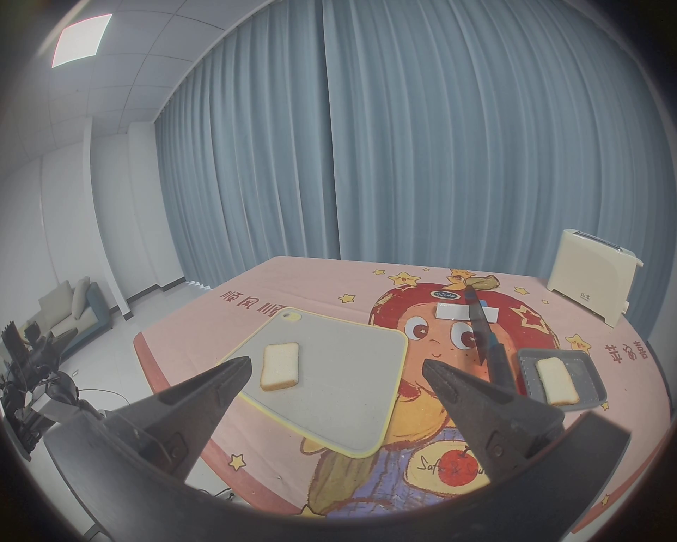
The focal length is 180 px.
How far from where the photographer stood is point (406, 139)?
0.77m

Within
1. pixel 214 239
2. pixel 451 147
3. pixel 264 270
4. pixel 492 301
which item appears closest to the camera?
pixel 492 301

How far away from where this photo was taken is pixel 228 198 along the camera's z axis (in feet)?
4.74

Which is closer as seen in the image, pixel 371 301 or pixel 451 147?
pixel 371 301

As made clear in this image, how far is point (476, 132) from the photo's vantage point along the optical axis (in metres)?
0.60

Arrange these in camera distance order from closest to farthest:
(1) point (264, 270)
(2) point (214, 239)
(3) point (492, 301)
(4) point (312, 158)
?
(3) point (492, 301), (1) point (264, 270), (4) point (312, 158), (2) point (214, 239)

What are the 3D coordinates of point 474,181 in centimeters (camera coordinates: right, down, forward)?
(66.4, -43.8, 70.8)

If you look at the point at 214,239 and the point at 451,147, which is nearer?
the point at 451,147

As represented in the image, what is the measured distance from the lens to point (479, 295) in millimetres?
346

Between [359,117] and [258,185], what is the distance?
33.93 inches

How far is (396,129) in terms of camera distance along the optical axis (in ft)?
2.57

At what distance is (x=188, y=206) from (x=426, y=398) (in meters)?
2.69

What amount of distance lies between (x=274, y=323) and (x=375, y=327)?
0.19 m

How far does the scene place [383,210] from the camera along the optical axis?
3.216 feet

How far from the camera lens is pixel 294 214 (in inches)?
48.52

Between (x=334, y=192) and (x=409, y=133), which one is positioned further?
(x=334, y=192)

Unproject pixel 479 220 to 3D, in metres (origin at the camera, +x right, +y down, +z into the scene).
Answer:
(0.713, -0.256, 0.767)

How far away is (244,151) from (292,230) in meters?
0.79

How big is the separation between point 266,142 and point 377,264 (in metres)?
1.25

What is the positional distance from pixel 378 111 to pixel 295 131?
1.705 feet

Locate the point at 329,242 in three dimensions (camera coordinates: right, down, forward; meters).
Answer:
(-0.052, -0.184, 1.163)

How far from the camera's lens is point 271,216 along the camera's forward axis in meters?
1.35

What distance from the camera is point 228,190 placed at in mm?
1409
